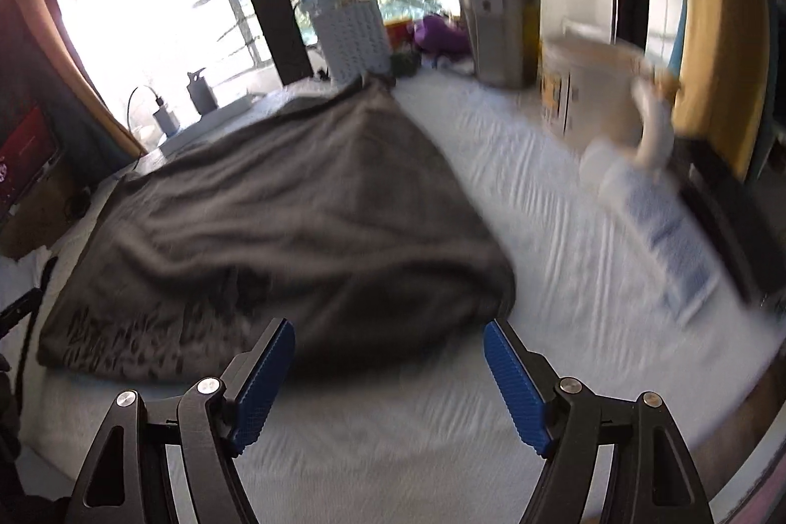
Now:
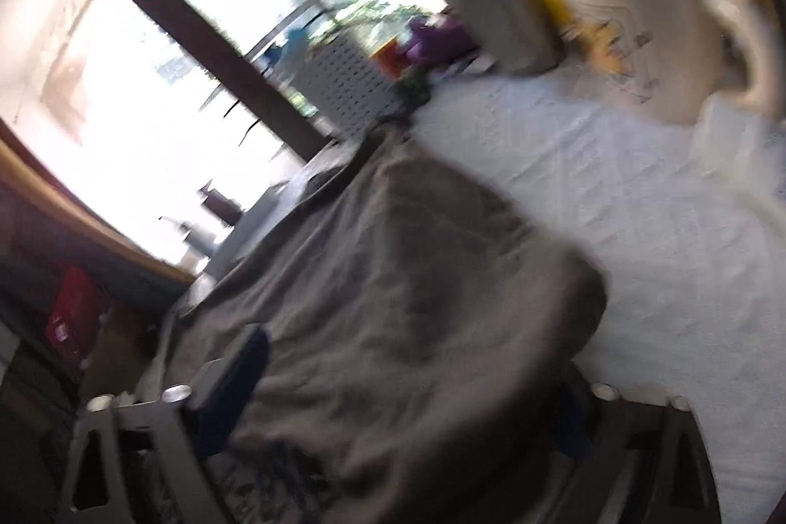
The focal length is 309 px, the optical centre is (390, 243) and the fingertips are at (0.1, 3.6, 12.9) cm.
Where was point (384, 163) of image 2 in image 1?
[364, 104]
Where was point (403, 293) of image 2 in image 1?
[355, 187]
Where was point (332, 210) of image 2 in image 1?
[307, 125]
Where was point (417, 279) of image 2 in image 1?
[369, 182]
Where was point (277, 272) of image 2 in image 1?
[243, 157]
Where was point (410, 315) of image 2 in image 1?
[358, 200]
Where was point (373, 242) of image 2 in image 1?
[339, 153]
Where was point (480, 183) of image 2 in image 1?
[433, 143]
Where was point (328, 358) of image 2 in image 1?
[283, 215]
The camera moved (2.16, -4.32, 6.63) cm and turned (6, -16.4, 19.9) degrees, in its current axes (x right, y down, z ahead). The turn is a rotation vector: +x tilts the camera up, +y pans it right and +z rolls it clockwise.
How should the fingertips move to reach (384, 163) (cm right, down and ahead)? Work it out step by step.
Same point in image 1: (364, 104)
Lens distortion: too large to triangulate
Estimated depth ≈ 23.7 cm
Right of the camera ≈ -0.5 cm
Down from the camera ≈ -6.3 cm
Offset = (right, down, depth) - fingertips = (-0.5, -6.3, 23.7) - (0.1, 3.6, 12.9) = (-0.6, -9.9, 10.8) cm
Would closing now pinch that exact spot? no
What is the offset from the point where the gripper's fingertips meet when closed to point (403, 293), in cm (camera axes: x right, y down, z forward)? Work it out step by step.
Same point in image 1: (355, 187)
Lens distortion: small
With the camera's turn undone = (355, 187) rotated by (-6, 16.4, -19.9) degrees = (431, 219)
Parallax in y = 219 - 293 = -74 px
Pixels from centre = 219 - 243 = -24 px
Depth = (focal length · move down - pixels from centre · move ahead) / parallax = (309 · (-4.32) - (-24) · 6.63) / (-74) = (-1334.88 - (-159.12)) / (-74) = -1175.76 / (-74) = 15.9 cm
Right of the camera = (x - centre x) · depth / focal length = (403 - 390) · 15.9 / 309 = 0.7 cm
Down from the camera = (y - centre y) · depth / focal length = (293 - 243) · 15.9 / 309 = 2.6 cm
Offset = (right, down, depth) - fingertips = (0.7, 2.6, 15.9) - (0.1, 3.6, 12.9) = (0.6, -1.0, 3.0) cm
Would closing now pinch that exact spot? no
